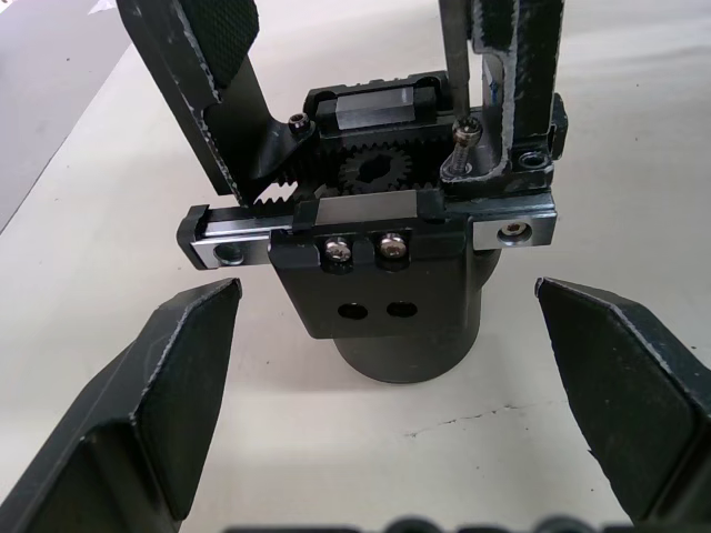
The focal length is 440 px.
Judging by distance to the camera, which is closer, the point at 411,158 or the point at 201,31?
the point at 201,31

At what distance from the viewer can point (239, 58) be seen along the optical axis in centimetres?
7.5

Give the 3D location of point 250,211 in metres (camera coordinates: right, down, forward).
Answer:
(-0.022, -0.012, 0.094)

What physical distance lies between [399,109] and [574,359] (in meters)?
0.06

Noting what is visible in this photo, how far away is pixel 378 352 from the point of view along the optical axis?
0.11m

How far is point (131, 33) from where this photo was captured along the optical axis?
0.06 meters

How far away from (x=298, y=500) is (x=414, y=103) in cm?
9.9

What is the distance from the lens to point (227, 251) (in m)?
0.09

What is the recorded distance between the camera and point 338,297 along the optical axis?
84 millimetres

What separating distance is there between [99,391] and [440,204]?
0.06m

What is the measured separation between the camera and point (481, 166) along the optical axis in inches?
3.13

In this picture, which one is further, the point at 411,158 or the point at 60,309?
the point at 60,309

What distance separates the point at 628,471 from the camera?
70mm

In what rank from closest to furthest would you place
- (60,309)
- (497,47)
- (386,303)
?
(497,47)
(386,303)
(60,309)

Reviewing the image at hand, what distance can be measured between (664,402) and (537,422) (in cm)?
4.9

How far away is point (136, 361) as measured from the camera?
0.214 ft

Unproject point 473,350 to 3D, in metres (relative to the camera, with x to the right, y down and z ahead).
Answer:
(0.033, 0.023, 0.123)

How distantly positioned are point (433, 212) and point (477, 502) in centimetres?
6.8

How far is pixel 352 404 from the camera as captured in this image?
0.397 feet

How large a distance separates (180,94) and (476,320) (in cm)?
8.7

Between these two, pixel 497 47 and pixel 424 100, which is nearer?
pixel 497 47

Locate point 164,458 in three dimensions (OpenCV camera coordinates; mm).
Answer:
(-28, 27, 64)

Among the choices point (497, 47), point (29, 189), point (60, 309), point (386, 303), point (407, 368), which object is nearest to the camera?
point (497, 47)
